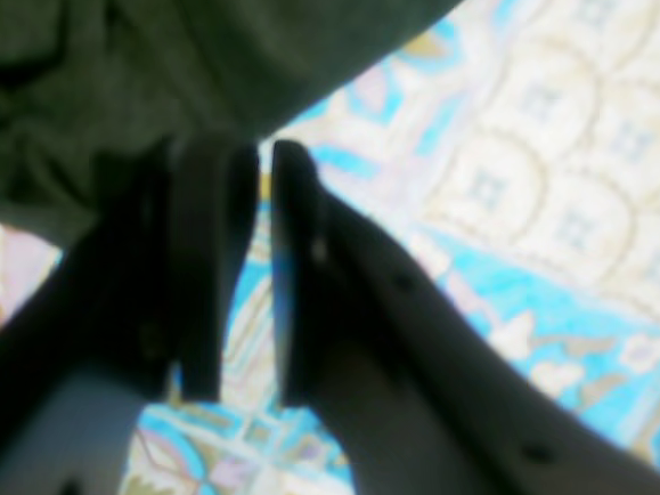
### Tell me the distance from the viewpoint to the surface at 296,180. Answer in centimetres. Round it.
10

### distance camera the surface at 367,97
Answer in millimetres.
177

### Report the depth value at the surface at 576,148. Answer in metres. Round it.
0.19

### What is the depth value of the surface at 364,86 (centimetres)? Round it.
18

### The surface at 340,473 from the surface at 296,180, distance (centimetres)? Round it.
13

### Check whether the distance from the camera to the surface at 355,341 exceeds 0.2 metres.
no

